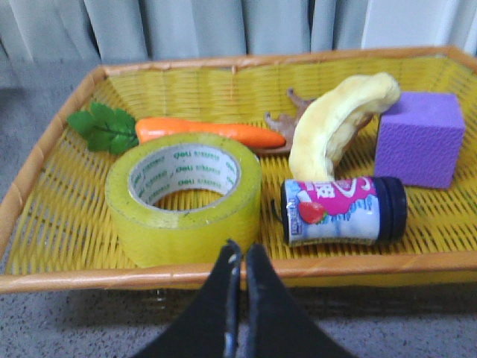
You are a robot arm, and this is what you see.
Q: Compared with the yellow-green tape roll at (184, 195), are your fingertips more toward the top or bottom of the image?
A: The fingertips are nearer the bottom of the image than the yellow-green tape roll at (184, 195).
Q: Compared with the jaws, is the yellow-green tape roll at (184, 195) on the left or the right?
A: For the yellow-green tape roll at (184, 195), it's left.
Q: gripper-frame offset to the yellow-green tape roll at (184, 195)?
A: It's 48 millimetres to the left, 62 millimetres down and 196 millimetres forward.
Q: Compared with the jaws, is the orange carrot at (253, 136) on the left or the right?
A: For the orange carrot at (253, 136), it's right.
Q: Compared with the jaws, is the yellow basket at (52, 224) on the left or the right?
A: For the yellow basket at (52, 224), it's left.
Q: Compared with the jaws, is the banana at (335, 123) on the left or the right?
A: For the banana at (335, 123), it's right.
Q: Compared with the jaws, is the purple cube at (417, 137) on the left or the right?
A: For the purple cube at (417, 137), it's right.
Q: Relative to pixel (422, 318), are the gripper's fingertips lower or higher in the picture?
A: The gripper's fingertips are higher in the picture.
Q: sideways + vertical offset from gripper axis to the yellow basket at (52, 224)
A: To line the gripper up with the yellow basket at (52, 224) in its own frame, it should move 129 millimetres to the left and 53 millimetres down.
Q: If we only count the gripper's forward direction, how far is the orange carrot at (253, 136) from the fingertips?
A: About 234 millimetres along the axis.
